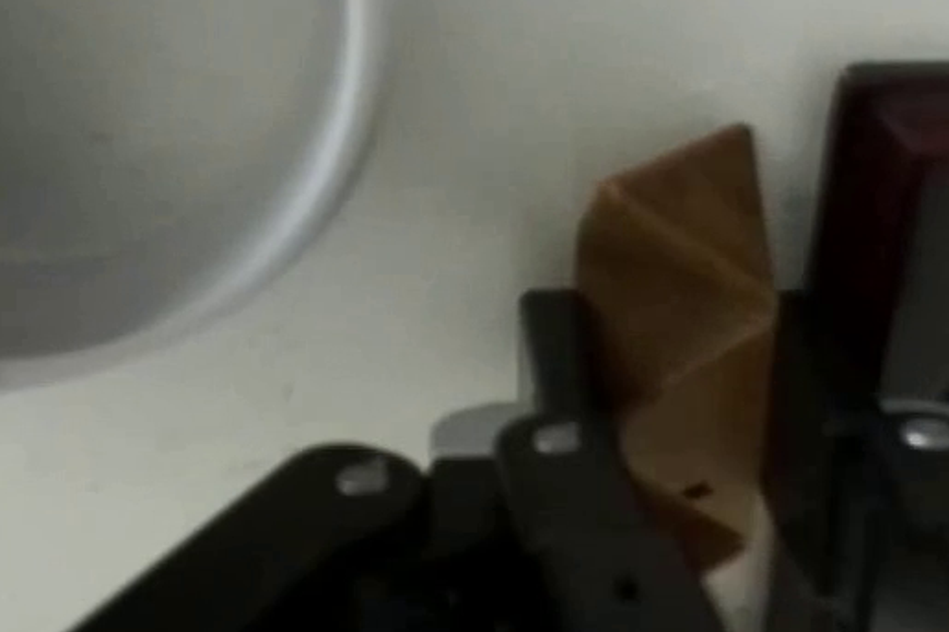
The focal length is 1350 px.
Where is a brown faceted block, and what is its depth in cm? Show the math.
Location: (669, 234)
Edge pixels: (656, 158), (718, 562)
Size in pixels = sqrt((718 - 656)^2 + (562 - 158)^2) = 409 px
Real size ≈ 4.9 cm
Depth = focal length * real size / size in pixels = 1350 * 4.9 / 409 = 16.2 cm
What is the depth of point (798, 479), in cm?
14.5
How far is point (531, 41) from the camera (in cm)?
16.1
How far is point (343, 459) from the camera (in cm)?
12.1
